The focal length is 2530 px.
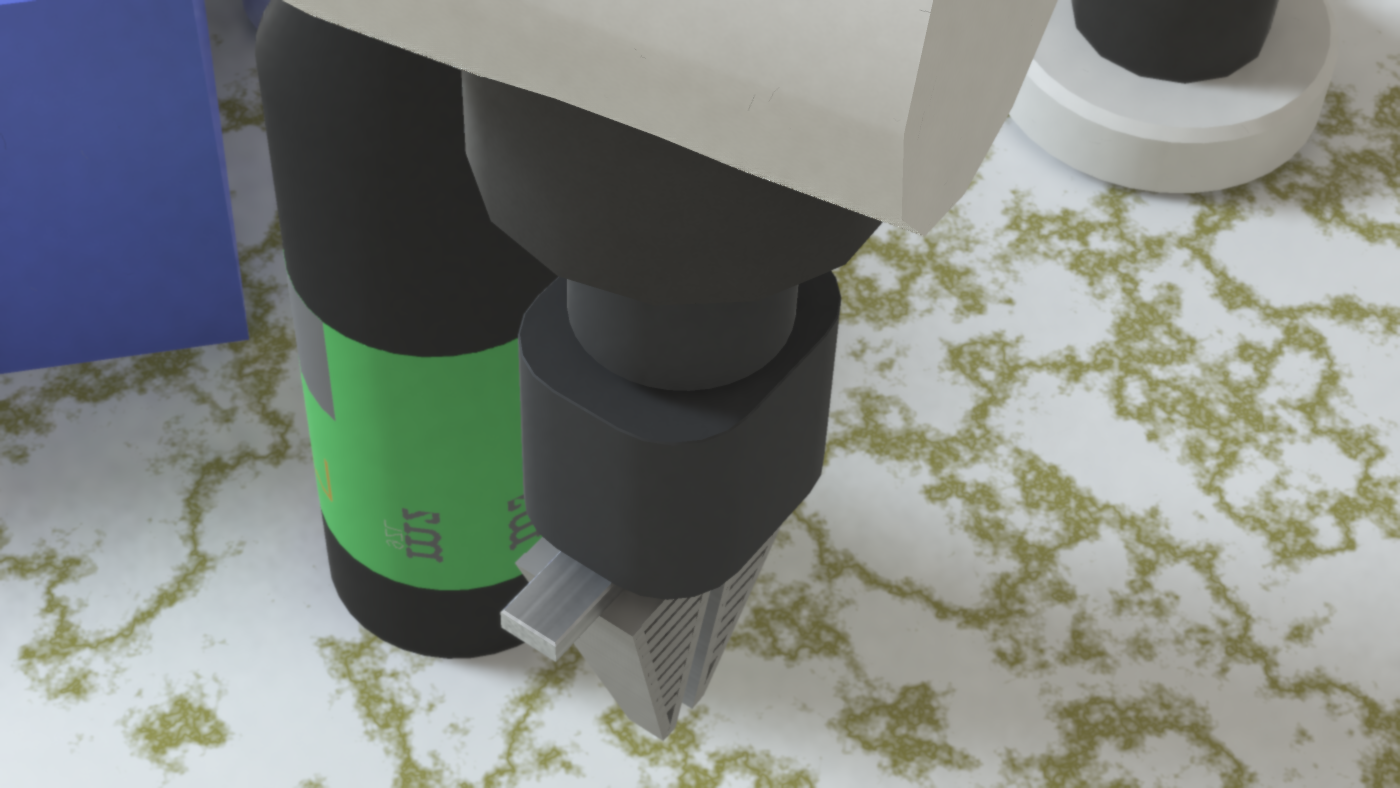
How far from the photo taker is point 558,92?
0.376 metres

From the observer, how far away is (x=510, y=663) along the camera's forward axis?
32.21 inches

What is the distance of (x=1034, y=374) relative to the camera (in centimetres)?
90.0

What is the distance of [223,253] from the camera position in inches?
33.88

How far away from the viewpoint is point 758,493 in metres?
0.480

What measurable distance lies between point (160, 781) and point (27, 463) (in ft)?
0.447

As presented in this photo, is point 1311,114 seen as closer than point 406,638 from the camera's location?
No

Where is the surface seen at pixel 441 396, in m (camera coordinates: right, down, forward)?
(-0.073, 0.001, 0.711)

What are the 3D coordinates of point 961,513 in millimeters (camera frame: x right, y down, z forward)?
(89, 41, 861)

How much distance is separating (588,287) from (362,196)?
0.215m

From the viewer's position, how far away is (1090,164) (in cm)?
95.2

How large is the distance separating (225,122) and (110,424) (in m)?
0.147

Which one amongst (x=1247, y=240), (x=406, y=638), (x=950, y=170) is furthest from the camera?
(x=1247, y=240)

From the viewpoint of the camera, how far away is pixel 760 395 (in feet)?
1.506

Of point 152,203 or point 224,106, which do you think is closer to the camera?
point 152,203

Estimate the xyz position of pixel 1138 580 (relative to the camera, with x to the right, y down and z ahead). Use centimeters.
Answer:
(14.7, 6.2, 84.6)

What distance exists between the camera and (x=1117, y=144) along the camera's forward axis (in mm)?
938

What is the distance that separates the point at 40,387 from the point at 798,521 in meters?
0.268

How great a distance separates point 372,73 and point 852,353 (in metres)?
0.314

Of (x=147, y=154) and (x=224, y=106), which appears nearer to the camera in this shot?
(x=147, y=154)

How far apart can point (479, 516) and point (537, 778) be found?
3.60 inches

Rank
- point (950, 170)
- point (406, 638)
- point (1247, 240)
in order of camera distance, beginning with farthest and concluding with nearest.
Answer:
point (1247, 240) → point (406, 638) → point (950, 170)

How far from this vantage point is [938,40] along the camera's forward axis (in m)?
0.343
